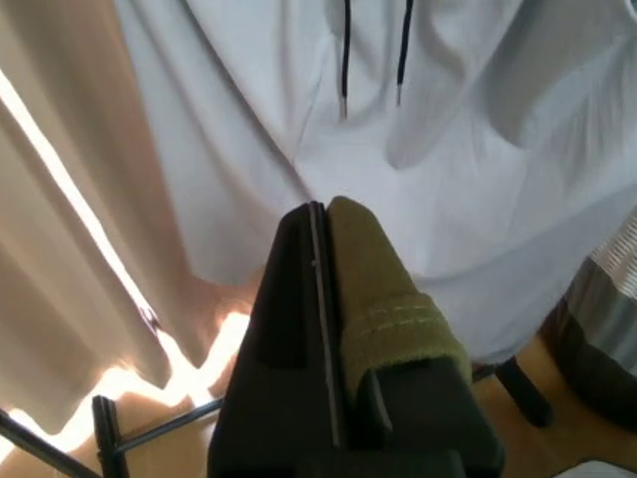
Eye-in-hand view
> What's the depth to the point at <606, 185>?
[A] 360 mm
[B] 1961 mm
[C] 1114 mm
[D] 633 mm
A
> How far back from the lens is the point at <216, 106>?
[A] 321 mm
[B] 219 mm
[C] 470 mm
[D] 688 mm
C
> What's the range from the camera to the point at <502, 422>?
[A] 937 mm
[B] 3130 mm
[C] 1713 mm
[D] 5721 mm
A
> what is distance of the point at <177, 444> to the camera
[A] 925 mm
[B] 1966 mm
A
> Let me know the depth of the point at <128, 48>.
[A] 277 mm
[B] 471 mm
B
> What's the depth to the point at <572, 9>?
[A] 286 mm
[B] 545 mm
A
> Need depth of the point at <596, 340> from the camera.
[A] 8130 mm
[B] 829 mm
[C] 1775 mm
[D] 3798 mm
B
